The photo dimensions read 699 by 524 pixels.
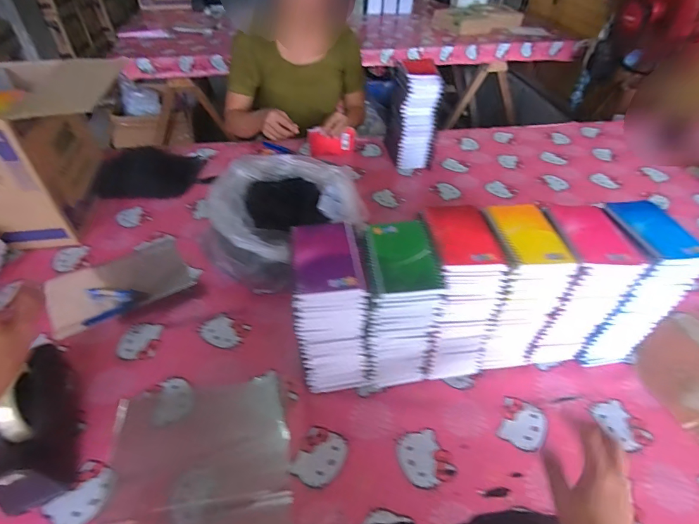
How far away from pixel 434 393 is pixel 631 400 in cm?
32.8

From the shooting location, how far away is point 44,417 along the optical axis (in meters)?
0.567

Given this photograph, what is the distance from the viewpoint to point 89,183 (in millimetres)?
991

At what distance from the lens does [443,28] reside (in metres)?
2.471

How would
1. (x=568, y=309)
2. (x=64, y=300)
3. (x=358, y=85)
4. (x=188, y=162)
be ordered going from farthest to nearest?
(x=358, y=85)
(x=188, y=162)
(x=64, y=300)
(x=568, y=309)

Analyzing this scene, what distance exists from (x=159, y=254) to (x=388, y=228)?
0.591 meters

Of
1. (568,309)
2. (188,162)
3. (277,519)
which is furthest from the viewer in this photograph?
(188,162)

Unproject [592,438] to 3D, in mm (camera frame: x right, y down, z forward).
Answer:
(262, 190, 428)

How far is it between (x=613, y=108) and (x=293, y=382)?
224.8cm

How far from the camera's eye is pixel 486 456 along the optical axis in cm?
59.1

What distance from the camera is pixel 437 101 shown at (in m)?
1.068

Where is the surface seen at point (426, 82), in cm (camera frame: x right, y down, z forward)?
(20.0, -46.6, 103.5)

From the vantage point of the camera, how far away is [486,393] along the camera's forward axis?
0.664 m

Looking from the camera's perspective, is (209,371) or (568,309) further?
(209,371)

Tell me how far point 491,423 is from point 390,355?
19.9 cm

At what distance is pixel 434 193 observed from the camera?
3.580ft

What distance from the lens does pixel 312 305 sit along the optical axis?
48.9 cm

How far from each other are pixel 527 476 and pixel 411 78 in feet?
2.999

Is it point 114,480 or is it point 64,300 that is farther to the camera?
point 64,300

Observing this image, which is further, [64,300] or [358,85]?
[358,85]

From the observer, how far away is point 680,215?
3.477 feet

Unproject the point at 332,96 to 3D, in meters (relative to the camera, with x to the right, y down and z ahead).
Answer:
(-0.057, -0.567, 1.365)

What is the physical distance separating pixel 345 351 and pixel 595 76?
7.834 ft
